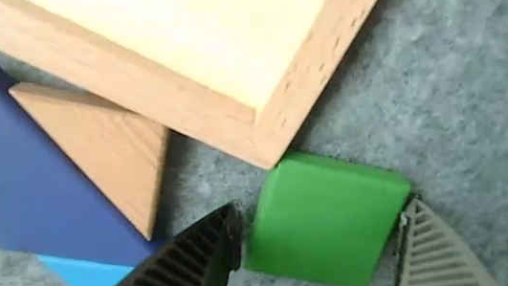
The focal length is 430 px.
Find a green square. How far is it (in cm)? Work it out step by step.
Location: (327, 220)
Edge pixels: (256, 206), (389, 235)
Apparent size = √((389 − 256)² + (235 − 206)²) = 136 px
Real size ≈ 3.5 cm
Depth = focal length × real size / apparent size = 430 × 3.5 / 136 = 11.1 cm
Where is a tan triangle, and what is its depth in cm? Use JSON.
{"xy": [103, 144], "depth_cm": 10.2}
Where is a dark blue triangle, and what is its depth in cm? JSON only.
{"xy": [12, 179], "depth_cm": 10.5}
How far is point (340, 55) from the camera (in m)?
0.09
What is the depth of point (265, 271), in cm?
11.8
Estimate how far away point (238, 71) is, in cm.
10.1
